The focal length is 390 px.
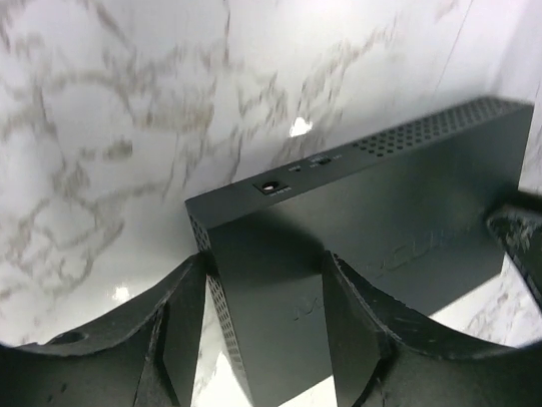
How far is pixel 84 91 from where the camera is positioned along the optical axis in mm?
114

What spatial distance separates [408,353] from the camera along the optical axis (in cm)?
6.0

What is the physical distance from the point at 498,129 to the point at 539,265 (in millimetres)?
66

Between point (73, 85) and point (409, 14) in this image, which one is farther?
point (409, 14)

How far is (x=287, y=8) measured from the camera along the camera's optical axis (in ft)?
0.44

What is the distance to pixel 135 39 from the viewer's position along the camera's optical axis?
0.12 m

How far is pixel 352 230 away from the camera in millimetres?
153

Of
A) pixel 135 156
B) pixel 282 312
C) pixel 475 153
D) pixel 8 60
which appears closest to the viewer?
pixel 8 60

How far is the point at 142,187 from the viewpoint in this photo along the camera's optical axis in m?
0.13

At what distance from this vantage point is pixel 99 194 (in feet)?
0.41

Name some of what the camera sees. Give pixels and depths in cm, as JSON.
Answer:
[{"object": "small socket", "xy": [271, 185], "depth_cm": 14.5}, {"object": "switch", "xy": [383, 214], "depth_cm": 15.7}]

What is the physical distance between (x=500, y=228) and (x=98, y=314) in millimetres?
184

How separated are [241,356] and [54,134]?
101 mm

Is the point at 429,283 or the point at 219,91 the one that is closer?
the point at 219,91

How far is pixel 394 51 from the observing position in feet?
0.53

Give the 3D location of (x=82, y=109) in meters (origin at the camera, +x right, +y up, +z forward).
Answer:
(-0.055, 0.027, 0.115)

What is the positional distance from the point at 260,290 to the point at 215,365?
6.2 cm

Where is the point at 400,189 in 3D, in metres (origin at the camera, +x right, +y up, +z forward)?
(0.052, 0.005, 0.157)
